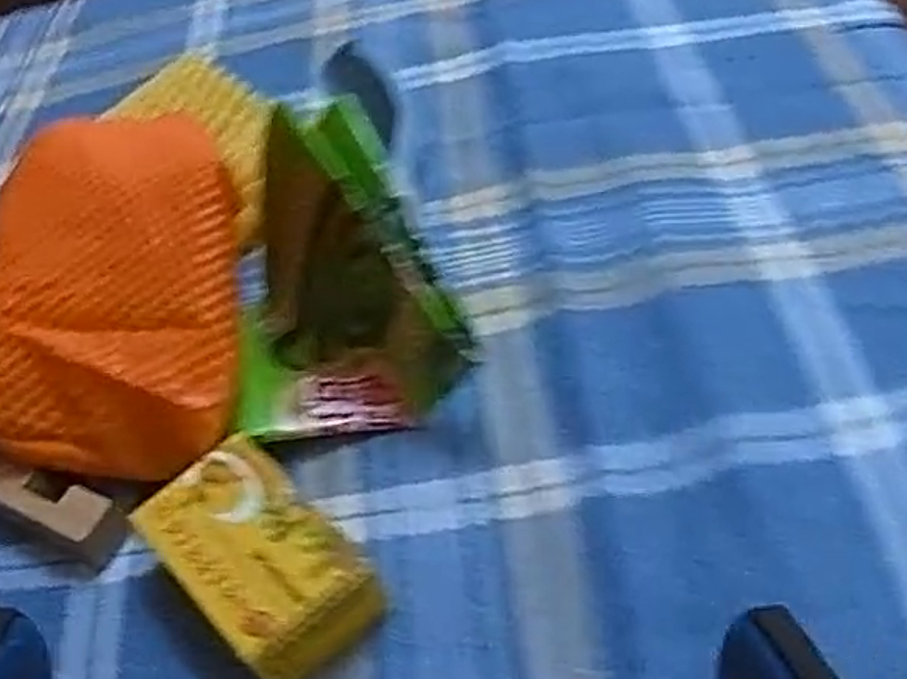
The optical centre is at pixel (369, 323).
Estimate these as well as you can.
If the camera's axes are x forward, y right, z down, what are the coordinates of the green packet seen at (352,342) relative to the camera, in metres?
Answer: (0.203, -0.005, -0.004)
